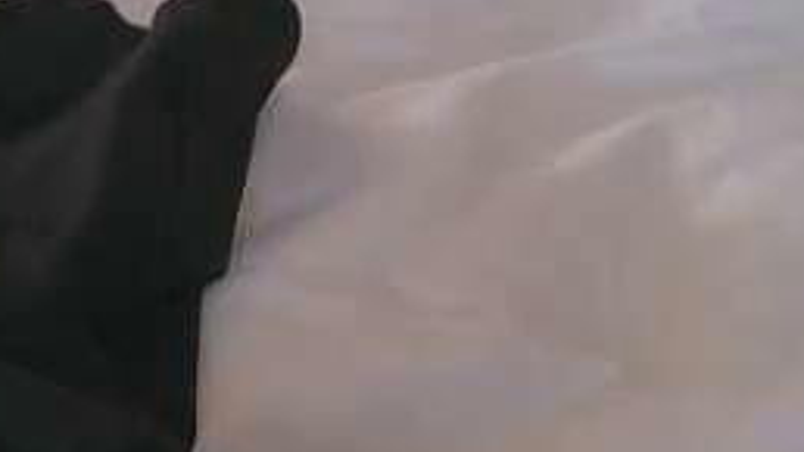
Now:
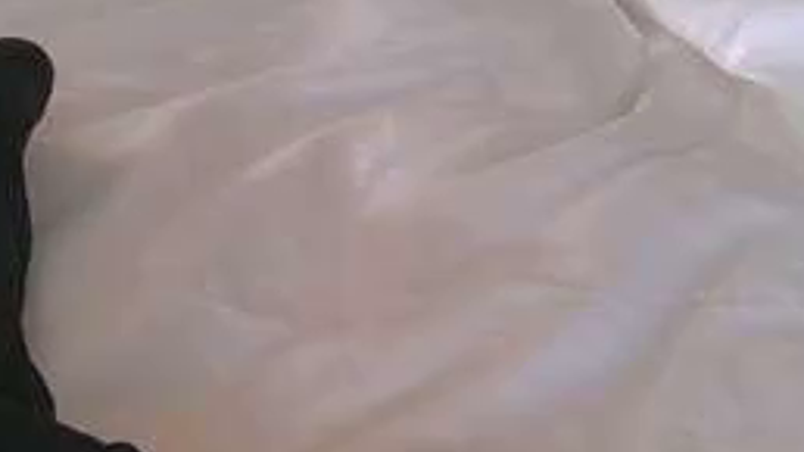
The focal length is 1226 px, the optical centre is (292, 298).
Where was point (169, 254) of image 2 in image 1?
[445, 266]
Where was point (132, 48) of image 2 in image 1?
[410, 11]
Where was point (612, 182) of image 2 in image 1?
out of view
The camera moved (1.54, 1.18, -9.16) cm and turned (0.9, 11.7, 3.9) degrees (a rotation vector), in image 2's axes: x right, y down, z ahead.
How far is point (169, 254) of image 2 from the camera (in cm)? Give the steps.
Match in image 1: (445, 266)
Lens distortion: small
Corrected for the turn = (445, 266) rotated by (-0.9, -11.7, -3.9) degrees = (192, 284)
Disparity in y = 284 - 254 = 30 px
Pixels from centre = 284 - 298 = -14 px
Depth = (focal length * move down - pixels from centre * move ahead) / disparity = (1226 * 1.18 - (-14) * (-9.16)) / 30 = (1446.68 - 128.24) / 30 = 1318.44 / 30 = 43.9 cm
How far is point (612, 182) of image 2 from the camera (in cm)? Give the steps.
Match in image 1: out of view, so can't triangulate
Depth: about 50.6 cm
